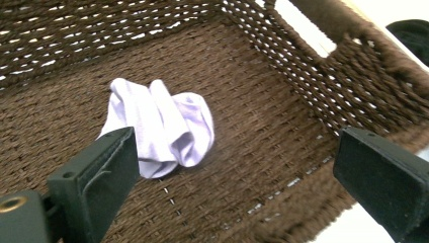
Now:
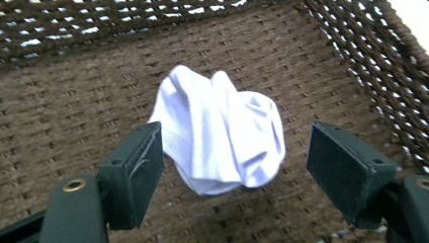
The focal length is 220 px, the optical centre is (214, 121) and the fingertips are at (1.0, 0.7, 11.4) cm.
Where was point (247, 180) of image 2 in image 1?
[184, 161]
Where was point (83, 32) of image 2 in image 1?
[42, 65]
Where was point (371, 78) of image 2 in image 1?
[284, 68]
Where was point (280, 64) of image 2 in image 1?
[212, 68]
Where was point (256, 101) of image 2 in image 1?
[190, 99]
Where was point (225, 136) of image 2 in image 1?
[161, 128]
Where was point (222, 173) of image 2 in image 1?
[158, 155]
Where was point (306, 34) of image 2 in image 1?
[232, 42]
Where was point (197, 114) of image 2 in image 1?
[131, 112]
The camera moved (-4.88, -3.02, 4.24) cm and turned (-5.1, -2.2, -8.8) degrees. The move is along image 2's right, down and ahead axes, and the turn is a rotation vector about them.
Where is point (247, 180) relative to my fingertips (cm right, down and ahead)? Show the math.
In image 1: (184, 161)
Lens distortion: small
Without the rotation = (184, 161) rotated by (5.1, 2.2, 8.8) degrees = (189, 137)
Disparity in x = 189 - 247 = -58 px
Pixels from centre = 189 - 214 = -25 px
Depth = (focal length × move right - pixels from centre × move ahead) / disparity = (220 × (-4.88) - (-25) × 4.24) / (-58) = (-1073.6 - (-106)) / (-58) = -967.6 / (-58) = 16.7 cm
Right of the camera = (x - centre x) × depth / focal length = (247 - 214) × 16.7 / 220 = 2.5 cm
Down from the camera = (y - centre y) × depth / focal length = (180 - 121) × 16.7 / 220 = 4.5 cm
From the fingertips = (right, down, depth) - fingertips = (2.5, 4.5, 16.7) - (1.0, 0.7, 11.4) = (1.5, 3.8, 5.3) cm
Would closing now pinch that exact spot? no
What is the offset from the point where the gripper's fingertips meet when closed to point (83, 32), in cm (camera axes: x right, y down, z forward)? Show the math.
In image 1: (42, 65)
Lens distortion: small
Without the rotation = (42, 65) rotated by (5.1, 2.2, 8.8) degrees = (62, 20)
Disparity in x = 62 - 83 = -21 px
Pixels from centre = 62 - 214 = -152 px
Depth = (focal length × move right - pixels from centre × move ahead) / disparity = (220 × (-4.88) - (-152) × 4.24) / (-21) = (-1073.6 - (-644.48)) / (-21) = -429.12 / (-21) = 20.4 cm
Right of the camera ≈ -12.4 cm
Down from the camera ≈ -8.3 cm
From the fingertips = (right, down, depth) - fingertips = (-12.4, -8.3, 20.4) - (1.0, 0.7, 11.4) = (-13.4, -9.0, 9.0) cm
Would closing now pinch that exact spot? no
